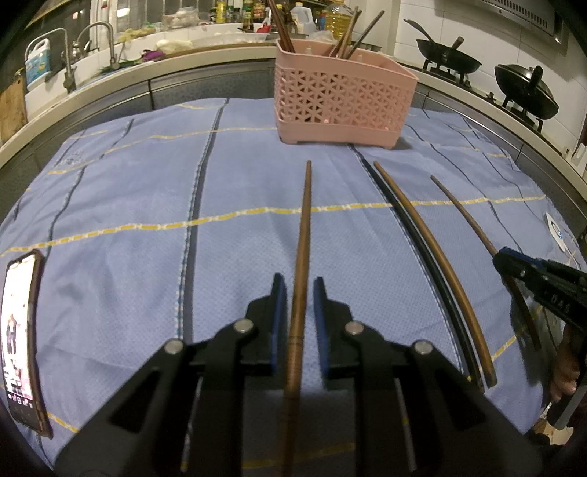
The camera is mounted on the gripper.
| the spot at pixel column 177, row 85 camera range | 44.3 centimeters. |
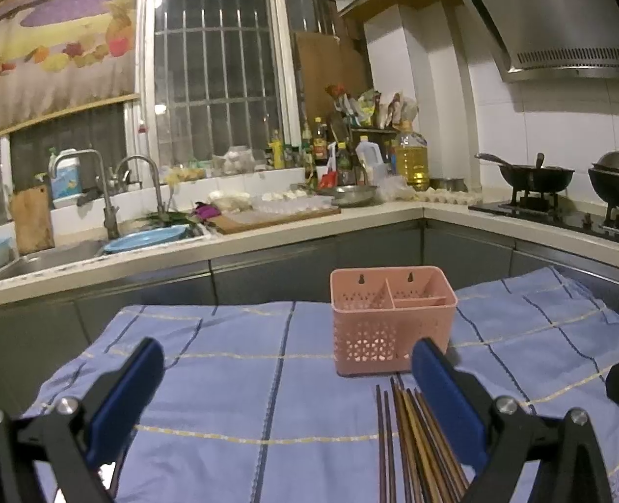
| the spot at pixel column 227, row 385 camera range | 36.5 centimeters. |
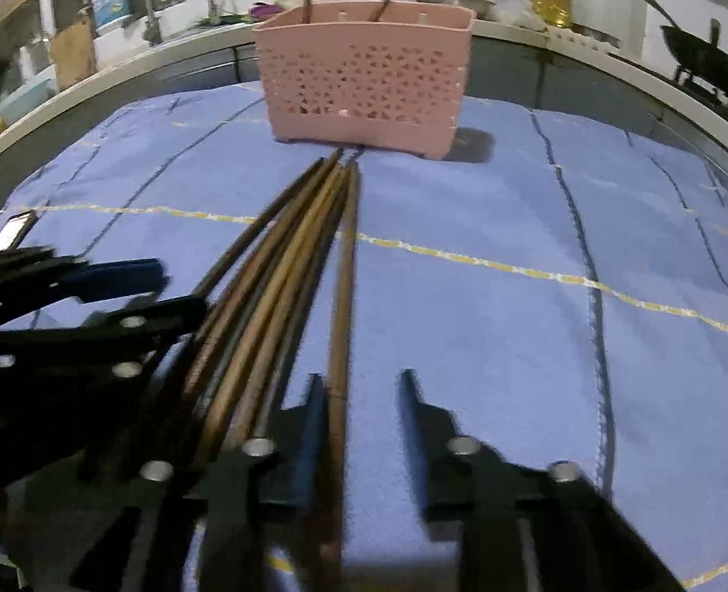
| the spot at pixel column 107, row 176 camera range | 25.2 centimeters. |
